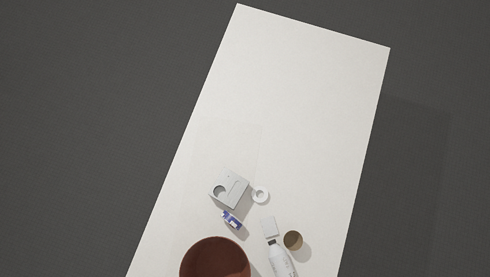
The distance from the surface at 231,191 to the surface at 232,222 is 107 mm.
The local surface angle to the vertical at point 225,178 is 88 degrees.
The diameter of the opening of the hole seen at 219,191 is 45 mm.
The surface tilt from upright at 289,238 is 90 degrees.
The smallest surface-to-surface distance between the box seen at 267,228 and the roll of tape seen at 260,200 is 56 mm.
